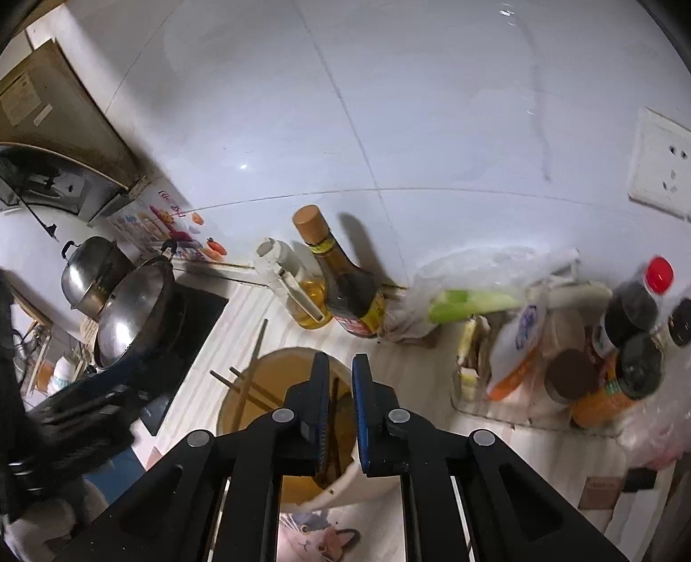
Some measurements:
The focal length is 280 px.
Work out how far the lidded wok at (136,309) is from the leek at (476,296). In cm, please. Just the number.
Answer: 67
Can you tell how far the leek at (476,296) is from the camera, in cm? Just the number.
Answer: 27
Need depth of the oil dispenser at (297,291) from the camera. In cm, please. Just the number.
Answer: 39
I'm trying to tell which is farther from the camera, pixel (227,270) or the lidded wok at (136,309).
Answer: pixel (227,270)
